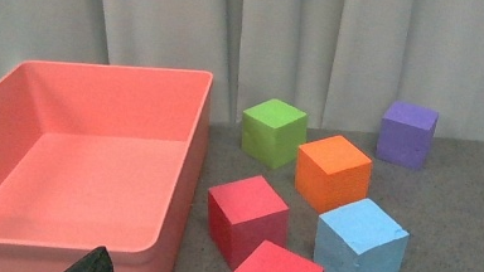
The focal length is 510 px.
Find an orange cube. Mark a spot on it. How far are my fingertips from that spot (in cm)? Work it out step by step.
Where the fingertips would meet: pixel (323, 266), depth ~ 10.2 cm
Orange cube: pixel (333, 170), depth ~ 53.4 cm
Ahead = object depth - fingertip depth = 53.4 - 10.2 = 43.2 cm
Right of the fingertips ~ 5.4 cm
Down from the fingertips ~ -2.3 cm
Straight-line distance = sqrt(ahead**2 + right**2 + down**2) = sqrt(43.2**2 + 5.4**2 + (-2.3)**2) = 43.6 cm
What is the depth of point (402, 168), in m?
0.660
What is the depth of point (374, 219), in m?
0.471
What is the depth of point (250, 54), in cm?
66.8
